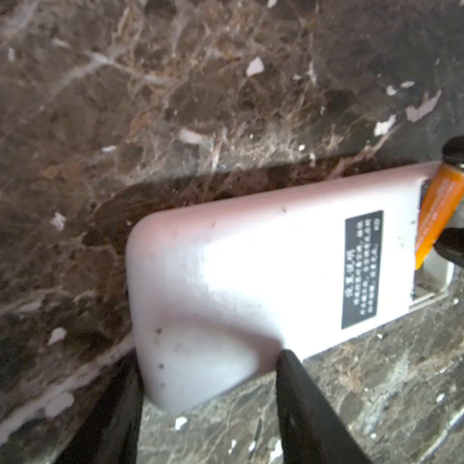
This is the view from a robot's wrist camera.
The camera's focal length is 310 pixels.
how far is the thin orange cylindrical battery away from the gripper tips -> Roughly 4.0 inches.
